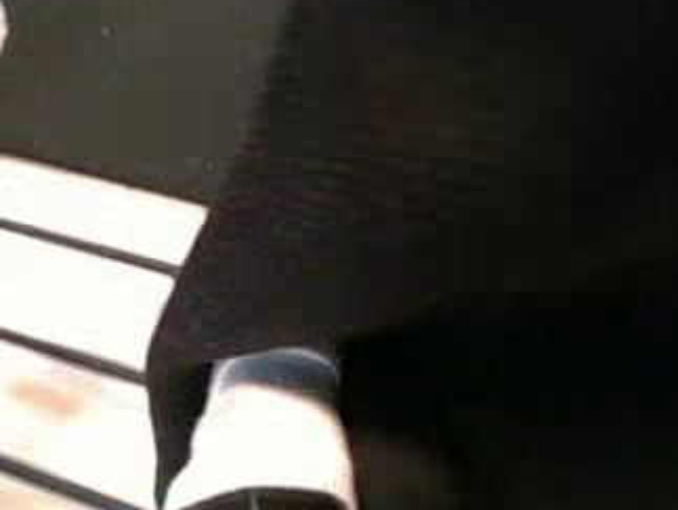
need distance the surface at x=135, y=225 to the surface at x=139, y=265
around 4.8 centimetres
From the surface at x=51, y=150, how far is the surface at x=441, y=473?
around 86.4 centimetres
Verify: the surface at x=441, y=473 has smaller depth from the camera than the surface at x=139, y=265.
yes
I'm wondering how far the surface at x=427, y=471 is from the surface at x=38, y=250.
around 81.3 centimetres
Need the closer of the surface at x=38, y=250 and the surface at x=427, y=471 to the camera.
the surface at x=427, y=471
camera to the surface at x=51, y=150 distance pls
around 86.7 centimetres
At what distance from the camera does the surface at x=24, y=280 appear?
around 80.8 centimetres
